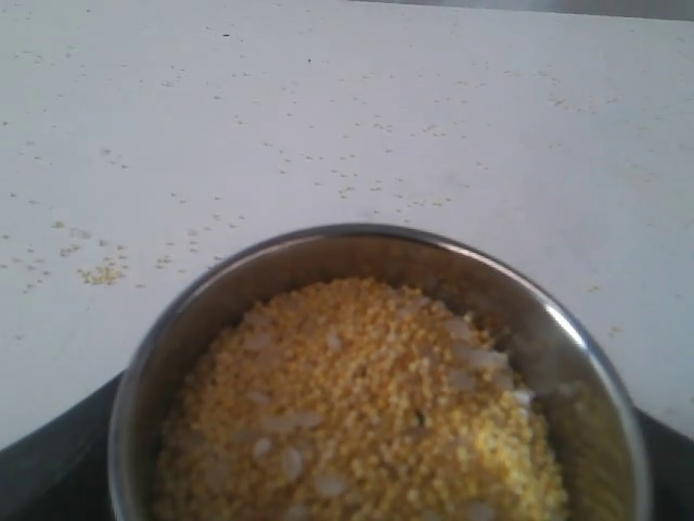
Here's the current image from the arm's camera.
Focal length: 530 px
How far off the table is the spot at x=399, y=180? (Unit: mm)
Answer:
~0 millimetres
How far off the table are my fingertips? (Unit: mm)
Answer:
~37 millimetres
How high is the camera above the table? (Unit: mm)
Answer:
~140 millimetres
